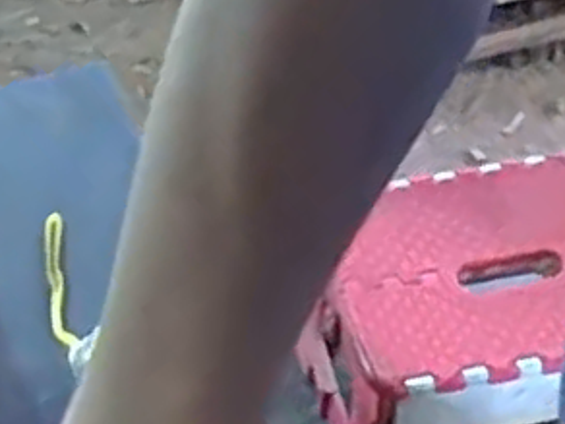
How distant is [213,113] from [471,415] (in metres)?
0.583

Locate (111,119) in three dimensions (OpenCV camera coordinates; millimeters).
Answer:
(-123, -67, 821)

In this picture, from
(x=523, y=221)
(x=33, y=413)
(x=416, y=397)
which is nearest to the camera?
(x=33, y=413)

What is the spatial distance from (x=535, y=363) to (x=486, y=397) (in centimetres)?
4.2

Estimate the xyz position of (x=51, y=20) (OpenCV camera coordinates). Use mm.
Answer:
(-437, -363, 2139)

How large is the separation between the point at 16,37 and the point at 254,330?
1.891 meters

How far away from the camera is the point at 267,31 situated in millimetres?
300

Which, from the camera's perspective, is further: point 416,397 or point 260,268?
point 416,397

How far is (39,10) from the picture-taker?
2158mm

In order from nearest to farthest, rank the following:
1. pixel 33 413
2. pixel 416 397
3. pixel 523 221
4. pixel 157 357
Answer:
pixel 157 357 → pixel 33 413 → pixel 416 397 → pixel 523 221

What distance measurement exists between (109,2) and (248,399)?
1.972 meters

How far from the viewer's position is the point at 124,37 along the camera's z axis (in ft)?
6.918

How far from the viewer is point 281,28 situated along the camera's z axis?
29.9 centimetres

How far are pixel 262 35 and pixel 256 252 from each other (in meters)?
0.057

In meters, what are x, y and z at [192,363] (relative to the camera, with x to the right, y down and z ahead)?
(-0.023, 0.038, 0.289)

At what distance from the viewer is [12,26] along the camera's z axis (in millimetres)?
2131

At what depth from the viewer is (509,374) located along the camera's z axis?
0.829 meters

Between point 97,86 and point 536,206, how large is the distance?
36.2cm

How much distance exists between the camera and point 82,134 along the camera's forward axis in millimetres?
813

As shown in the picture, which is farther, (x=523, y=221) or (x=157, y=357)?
(x=523, y=221)

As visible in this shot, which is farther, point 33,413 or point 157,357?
point 33,413

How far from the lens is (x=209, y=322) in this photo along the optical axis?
0.291 metres

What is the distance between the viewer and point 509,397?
835 mm
